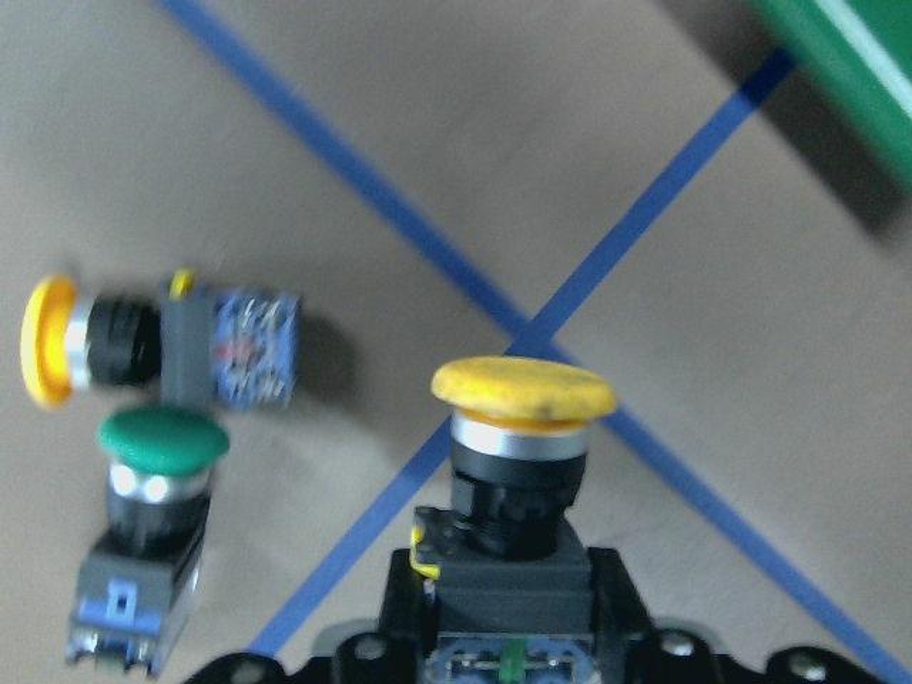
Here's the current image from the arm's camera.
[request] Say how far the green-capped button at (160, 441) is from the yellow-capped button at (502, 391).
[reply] 4.4 inches
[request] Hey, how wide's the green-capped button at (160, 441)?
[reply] 0.8 inches
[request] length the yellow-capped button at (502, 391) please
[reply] 1.6 inches
